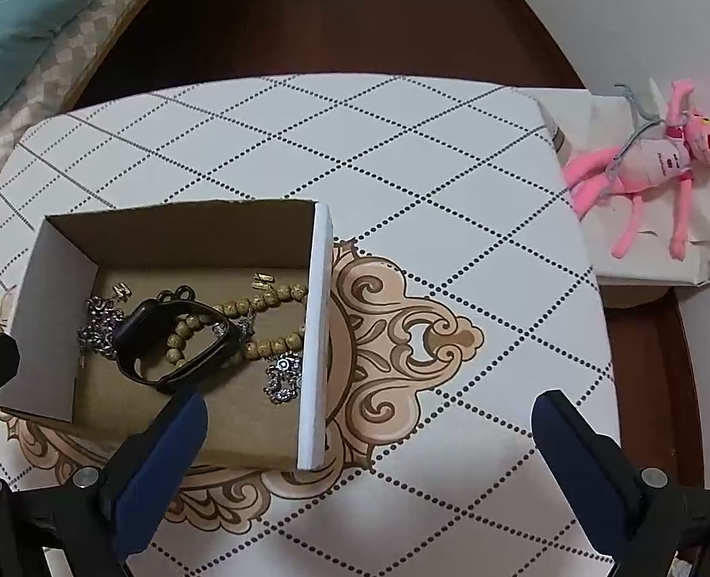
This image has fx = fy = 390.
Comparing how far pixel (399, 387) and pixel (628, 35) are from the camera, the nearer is pixel (399, 387).
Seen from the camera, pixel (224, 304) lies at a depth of 0.222 meters.
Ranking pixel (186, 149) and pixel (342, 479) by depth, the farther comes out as pixel (186, 149).
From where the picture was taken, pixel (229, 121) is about 0.288 meters away.
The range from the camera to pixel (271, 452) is 0.197 meters.
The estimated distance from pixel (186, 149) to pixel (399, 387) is 0.238 meters.
